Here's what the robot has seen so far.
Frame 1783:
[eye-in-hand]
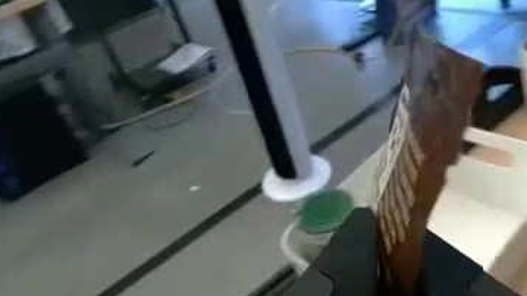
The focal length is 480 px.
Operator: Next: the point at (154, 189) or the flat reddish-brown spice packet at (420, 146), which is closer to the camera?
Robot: The flat reddish-brown spice packet at (420, 146).
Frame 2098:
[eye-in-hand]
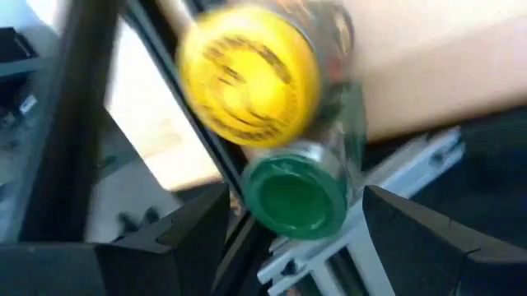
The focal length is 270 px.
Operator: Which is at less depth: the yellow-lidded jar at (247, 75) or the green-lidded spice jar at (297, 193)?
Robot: The yellow-lidded jar.
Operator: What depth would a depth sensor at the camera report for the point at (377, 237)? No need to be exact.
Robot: 0.1 metres.
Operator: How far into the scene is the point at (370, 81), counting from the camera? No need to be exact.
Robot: 0.2 metres.
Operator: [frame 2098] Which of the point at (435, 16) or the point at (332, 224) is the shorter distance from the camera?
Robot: The point at (332, 224).
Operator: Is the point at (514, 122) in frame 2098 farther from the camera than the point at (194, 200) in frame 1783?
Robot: No.
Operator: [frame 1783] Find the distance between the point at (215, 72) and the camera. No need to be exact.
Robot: 3.2 metres.
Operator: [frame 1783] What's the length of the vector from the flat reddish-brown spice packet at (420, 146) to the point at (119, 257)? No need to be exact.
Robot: 2.0 metres.
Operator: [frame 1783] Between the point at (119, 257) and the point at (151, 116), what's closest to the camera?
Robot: The point at (119, 257).
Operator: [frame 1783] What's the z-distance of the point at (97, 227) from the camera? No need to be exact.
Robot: 2.1 metres.
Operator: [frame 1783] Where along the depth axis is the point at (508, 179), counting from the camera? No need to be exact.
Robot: 0.4 metres.
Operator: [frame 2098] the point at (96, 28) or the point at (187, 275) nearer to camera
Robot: The point at (187, 275).
